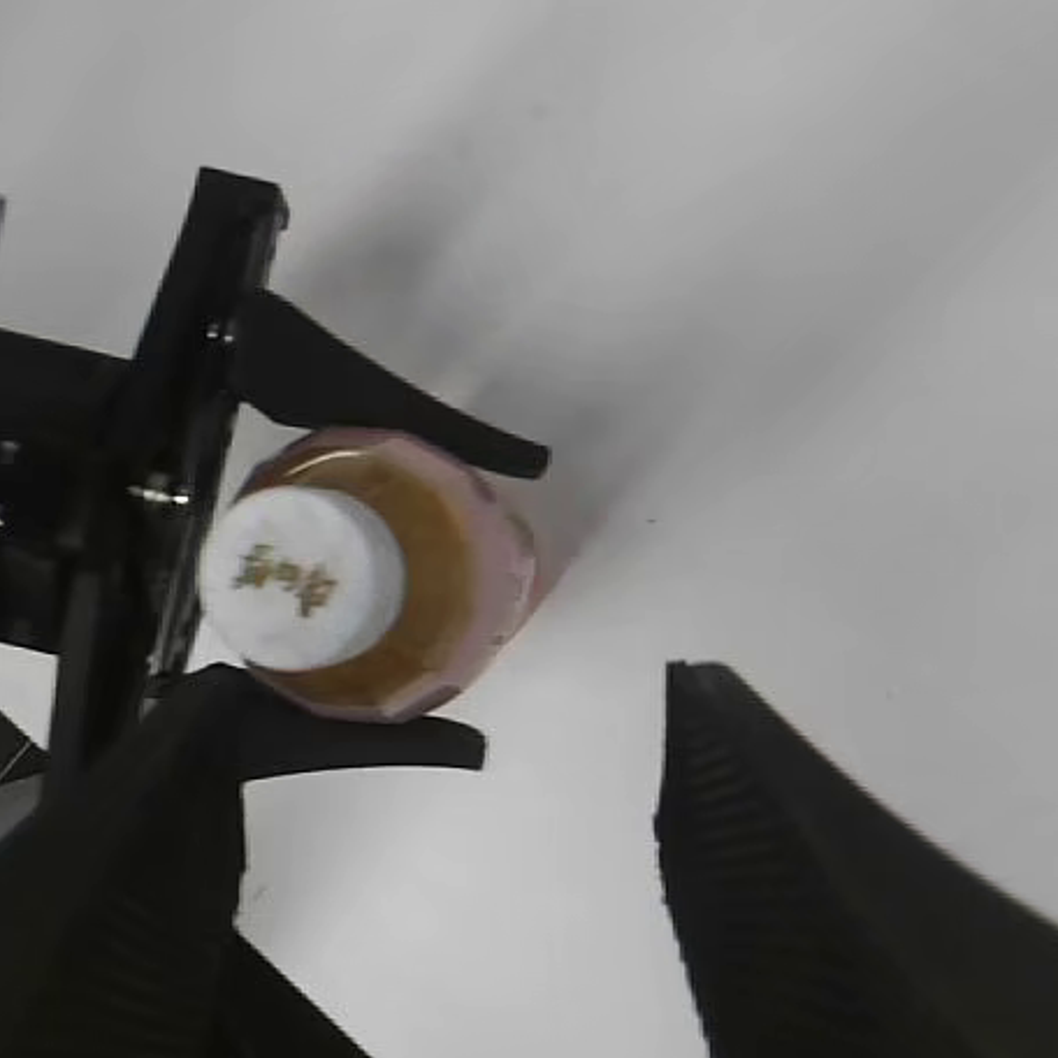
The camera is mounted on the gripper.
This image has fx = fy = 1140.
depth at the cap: 17.3 cm
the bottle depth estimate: 17.5 cm
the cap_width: 3.2 cm
